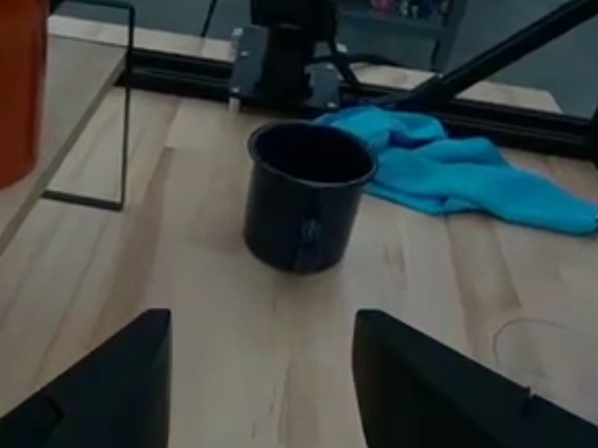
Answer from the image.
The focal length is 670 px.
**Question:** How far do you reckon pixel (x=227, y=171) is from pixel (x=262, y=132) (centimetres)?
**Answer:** I get 11.7 centimeters.

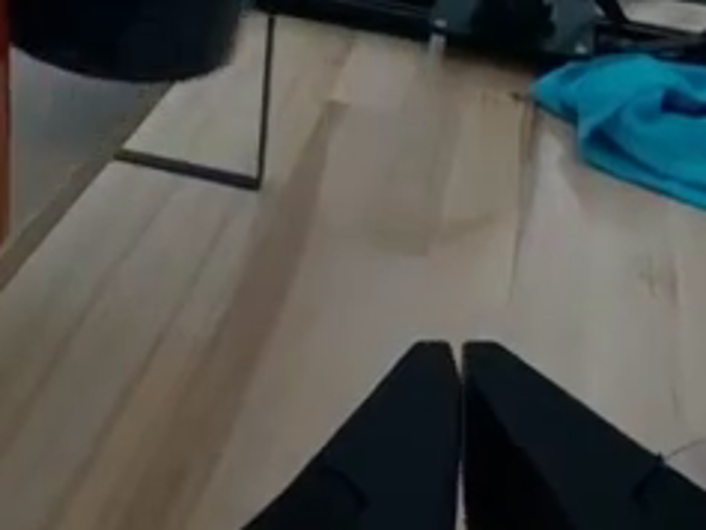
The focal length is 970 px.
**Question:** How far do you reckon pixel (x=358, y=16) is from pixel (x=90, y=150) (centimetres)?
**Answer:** I get 47.5 centimeters.

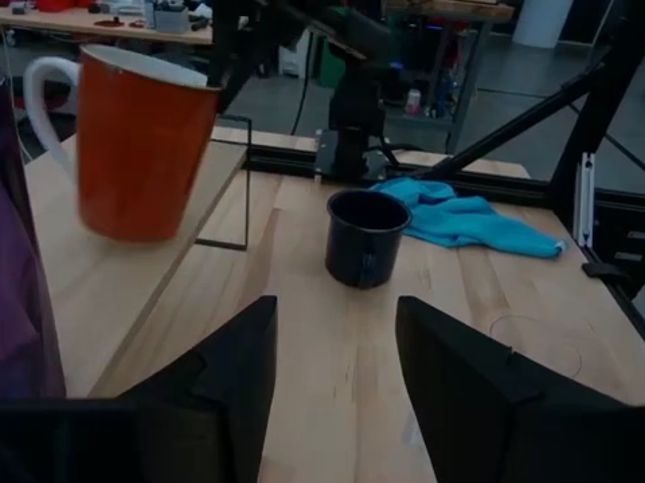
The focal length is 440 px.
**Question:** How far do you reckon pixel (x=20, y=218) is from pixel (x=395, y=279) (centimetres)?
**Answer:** I get 47.7 centimeters.

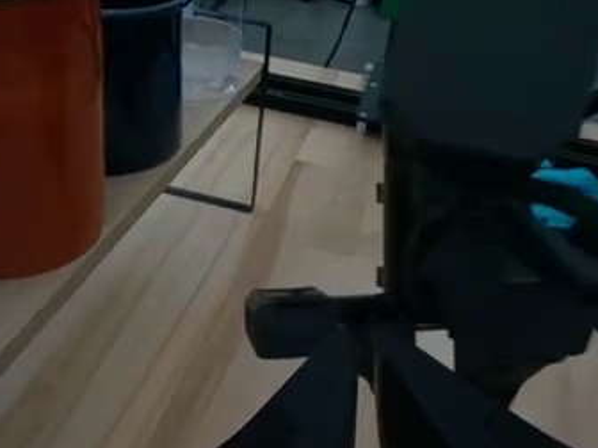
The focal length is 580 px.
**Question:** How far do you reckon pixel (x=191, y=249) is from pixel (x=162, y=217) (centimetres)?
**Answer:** I get 5.4 centimeters.

